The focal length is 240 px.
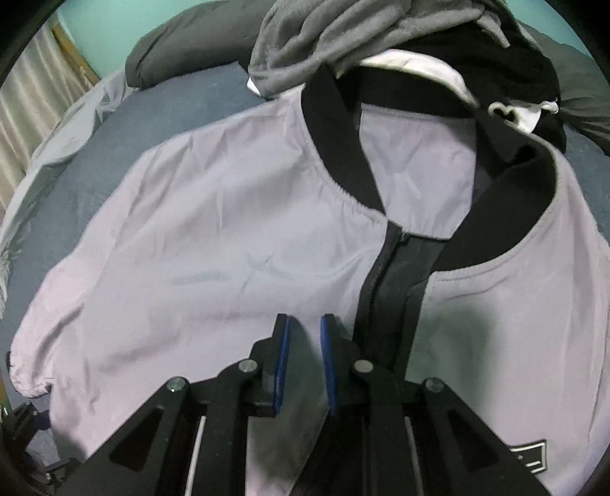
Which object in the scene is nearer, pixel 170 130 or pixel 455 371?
pixel 455 371

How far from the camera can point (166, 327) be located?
13.5 cm

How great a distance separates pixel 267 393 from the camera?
6.6 cm

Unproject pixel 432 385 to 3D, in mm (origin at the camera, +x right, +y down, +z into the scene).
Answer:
(44, 42, 60)

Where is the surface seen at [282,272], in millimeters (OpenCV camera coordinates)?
(-11, 8, 136)

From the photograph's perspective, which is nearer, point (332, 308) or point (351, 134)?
point (332, 308)

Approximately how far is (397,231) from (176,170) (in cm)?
19.6

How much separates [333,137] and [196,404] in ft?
0.606

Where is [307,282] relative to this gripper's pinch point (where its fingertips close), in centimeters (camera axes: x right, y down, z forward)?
(0.2, -2.3, 0.1)

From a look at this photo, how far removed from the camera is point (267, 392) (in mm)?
67

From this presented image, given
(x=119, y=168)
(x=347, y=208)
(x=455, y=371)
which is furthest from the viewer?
(x=119, y=168)

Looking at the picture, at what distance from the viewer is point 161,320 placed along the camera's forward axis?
136 millimetres

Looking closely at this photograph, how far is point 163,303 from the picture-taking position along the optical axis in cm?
13.9

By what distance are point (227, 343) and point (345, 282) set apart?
78 mm

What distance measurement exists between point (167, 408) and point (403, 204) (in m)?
0.168

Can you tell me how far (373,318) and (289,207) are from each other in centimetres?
8.9

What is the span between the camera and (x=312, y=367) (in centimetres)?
11.4

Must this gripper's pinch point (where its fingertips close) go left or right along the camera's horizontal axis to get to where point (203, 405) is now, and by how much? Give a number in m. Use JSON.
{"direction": "left", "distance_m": 0.033}

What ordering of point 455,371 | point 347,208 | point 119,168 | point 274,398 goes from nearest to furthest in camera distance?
point 274,398, point 455,371, point 347,208, point 119,168

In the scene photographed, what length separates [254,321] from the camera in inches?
5.10

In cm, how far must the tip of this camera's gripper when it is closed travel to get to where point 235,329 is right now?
4.1

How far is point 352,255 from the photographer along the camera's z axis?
0.135 meters

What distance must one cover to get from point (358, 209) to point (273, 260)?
0.063 m

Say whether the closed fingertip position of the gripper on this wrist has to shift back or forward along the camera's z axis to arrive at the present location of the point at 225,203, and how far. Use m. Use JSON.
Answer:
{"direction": "forward", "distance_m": 0.028}

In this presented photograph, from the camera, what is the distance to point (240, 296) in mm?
133

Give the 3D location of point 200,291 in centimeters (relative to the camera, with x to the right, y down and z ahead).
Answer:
(-6.5, 2.2, 13.9)

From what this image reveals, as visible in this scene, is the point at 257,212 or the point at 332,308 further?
the point at 257,212
